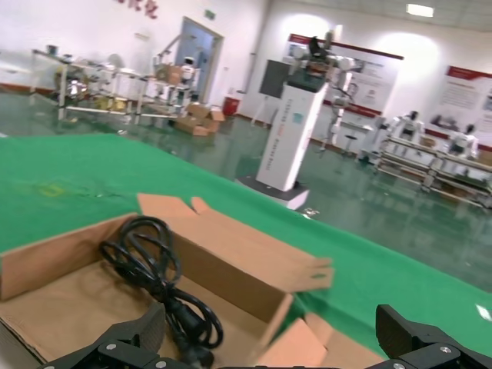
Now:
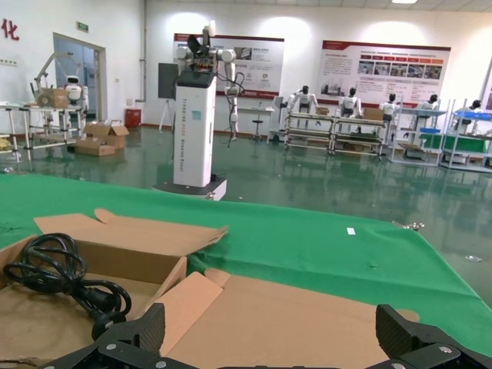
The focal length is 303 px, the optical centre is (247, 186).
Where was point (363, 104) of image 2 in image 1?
[480, 146]
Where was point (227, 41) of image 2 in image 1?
[341, 50]
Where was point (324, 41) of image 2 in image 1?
[451, 67]
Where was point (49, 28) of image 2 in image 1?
[182, 12]
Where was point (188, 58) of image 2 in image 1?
[304, 59]
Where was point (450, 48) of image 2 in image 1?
out of view
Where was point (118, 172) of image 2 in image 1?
[205, 155]
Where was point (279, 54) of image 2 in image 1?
[393, 73]
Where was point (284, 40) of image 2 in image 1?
[403, 58]
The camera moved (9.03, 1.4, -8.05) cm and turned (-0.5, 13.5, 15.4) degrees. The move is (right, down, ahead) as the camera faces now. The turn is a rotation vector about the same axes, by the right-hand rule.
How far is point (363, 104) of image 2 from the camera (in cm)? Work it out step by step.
Match in image 1: (480, 146)
Lens distortion: small
Corrected for the turn = (480, 146) rotated by (0.5, -13.5, -15.4) degrees = (367, 105)
Shift in x = 367 - 363 = 4 px, too small to triangulate
Estimated depth ~ 652.0 cm
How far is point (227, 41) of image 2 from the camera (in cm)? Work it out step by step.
Match in image 1: (341, 50)
Lens distortion: small
Corrected for the turn = (341, 50) rotated by (0.5, -13.5, -15.4) degrees = (230, 41)
Shift in x = 230 - 227 = 3 px, too small to triangulate
Estimated depth ~ 657.2 cm
